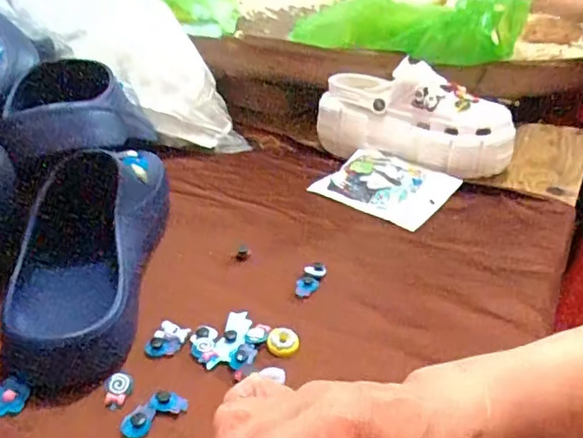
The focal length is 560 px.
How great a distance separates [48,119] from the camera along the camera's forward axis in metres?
0.480

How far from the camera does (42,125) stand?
48.0 centimetres

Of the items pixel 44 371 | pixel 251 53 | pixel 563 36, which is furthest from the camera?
pixel 563 36

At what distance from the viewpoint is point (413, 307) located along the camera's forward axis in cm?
47.2

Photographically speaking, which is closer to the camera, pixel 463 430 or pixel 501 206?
pixel 463 430

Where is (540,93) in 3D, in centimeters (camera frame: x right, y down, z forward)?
(37.4, -18.8, 84.4)

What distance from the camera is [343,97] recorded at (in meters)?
0.722

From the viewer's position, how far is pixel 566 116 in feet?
2.867

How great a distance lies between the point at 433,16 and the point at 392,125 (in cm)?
15.6

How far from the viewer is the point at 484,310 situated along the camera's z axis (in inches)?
18.37

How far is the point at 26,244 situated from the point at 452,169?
0.474m

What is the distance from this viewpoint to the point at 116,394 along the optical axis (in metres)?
0.387

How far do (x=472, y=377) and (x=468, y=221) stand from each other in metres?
0.324

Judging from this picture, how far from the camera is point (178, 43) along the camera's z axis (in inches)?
29.39

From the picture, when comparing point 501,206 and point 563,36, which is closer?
point 501,206

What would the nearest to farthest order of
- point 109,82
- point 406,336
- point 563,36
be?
point 406,336
point 109,82
point 563,36

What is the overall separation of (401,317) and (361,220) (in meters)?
0.167

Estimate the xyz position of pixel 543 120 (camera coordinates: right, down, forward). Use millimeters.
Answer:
(393, -153, 877)

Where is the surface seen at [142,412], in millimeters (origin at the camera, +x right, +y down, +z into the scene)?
(-99, 128, 370)

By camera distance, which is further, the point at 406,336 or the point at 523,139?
the point at 523,139

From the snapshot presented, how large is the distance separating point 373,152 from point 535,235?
220 millimetres

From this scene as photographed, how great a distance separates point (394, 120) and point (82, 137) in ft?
1.223

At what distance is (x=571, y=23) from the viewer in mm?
981
